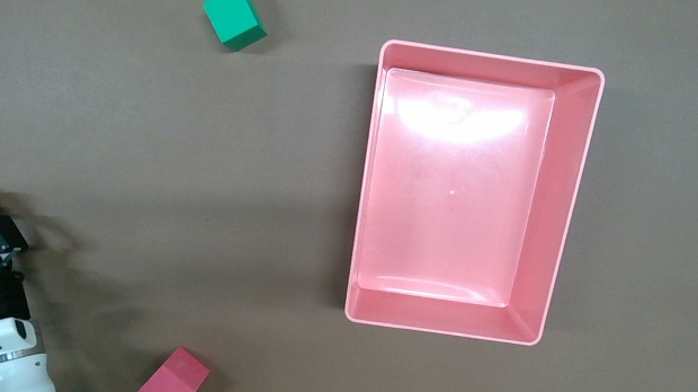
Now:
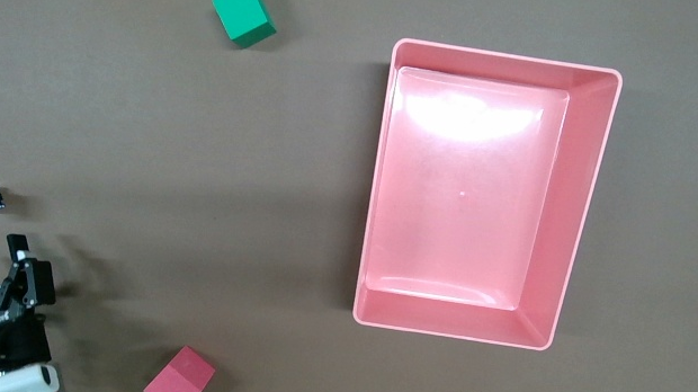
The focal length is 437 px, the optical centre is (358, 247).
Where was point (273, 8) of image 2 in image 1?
[263, 11]
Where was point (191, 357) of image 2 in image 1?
[185, 358]
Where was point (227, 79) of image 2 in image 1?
[219, 82]
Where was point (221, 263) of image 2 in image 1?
[214, 263]
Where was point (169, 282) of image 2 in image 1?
[163, 283]
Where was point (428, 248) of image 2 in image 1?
[419, 247]
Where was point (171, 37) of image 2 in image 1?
[163, 41]
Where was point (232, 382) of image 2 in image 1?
[226, 382]
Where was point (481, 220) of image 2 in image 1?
[470, 218]
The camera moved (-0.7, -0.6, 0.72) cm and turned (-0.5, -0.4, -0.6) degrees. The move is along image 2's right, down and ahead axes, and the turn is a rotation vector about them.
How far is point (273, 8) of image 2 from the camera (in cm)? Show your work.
In image 1: (263, 11)
Lens distortion: small
Corrected for the turn = (263, 11) rotated by (0.5, 0.4, 0.6) degrees = (268, 5)
Shift in x = 268 - 273 = -5 px, too small to triangulate
Depth by eye ≈ 54.0 cm
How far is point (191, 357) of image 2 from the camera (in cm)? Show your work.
In image 1: (185, 358)
Lens distortion: small
Corrected for the turn = (185, 358) rotated by (0.5, 0.4, 0.6) degrees = (188, 352)
Shift in y = 352 - 357 = -5 px, too small to triangulate
Depth by eye ≈ 64.5 cm
